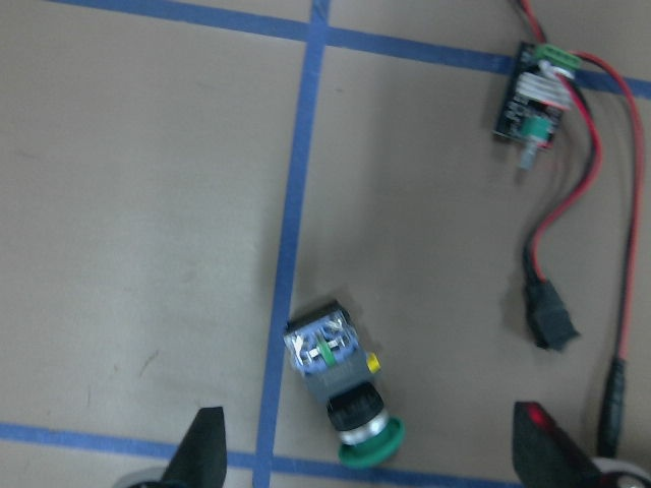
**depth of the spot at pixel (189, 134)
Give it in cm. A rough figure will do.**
25 cm

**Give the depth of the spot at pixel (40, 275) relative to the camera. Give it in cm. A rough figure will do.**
26 cm

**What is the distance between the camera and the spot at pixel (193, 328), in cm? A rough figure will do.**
26 cm

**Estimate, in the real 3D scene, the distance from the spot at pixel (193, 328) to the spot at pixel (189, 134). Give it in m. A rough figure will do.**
0.11 m

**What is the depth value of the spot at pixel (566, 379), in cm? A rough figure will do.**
28 cm

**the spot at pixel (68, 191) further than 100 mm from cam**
Yes

